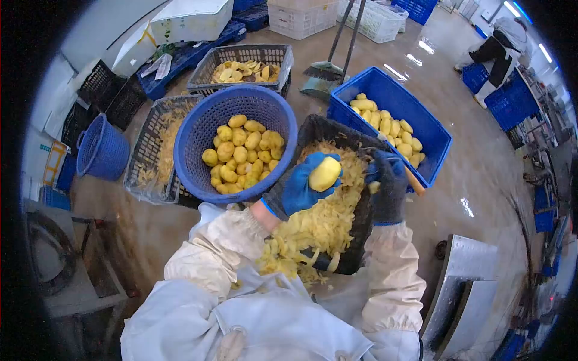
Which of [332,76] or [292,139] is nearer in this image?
[292,139]

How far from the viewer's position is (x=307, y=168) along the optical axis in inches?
13.52

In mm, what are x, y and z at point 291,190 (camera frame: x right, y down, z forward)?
(-22, -4, 345)

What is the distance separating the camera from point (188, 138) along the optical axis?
1.930 feet

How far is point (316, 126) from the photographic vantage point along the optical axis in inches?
27.45

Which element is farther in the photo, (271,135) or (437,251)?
(437,251)

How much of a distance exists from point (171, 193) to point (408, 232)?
0.78m

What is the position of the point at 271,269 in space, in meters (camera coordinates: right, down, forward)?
(-0.097, 0.236, 0.527)

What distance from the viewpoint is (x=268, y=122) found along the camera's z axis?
0.79 metres

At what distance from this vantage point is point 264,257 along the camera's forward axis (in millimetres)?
521

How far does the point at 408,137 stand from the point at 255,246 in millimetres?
1007

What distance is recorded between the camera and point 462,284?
656mm

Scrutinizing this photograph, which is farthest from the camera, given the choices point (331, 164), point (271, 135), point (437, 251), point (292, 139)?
point (437, 251)

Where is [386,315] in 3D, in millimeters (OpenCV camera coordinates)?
(152, 225, 259)

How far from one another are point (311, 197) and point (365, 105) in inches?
33.38

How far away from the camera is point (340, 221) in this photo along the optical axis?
751 millimetres

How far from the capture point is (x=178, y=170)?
1.689ft

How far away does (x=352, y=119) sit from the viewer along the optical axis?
0.74m

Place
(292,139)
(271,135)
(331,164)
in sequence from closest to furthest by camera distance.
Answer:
1. (331,164)
2. (292,139)
3. (271,135)

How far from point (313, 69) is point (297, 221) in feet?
2.85

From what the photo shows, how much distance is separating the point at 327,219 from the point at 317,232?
0.241 feet

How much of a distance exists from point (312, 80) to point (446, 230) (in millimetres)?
1286
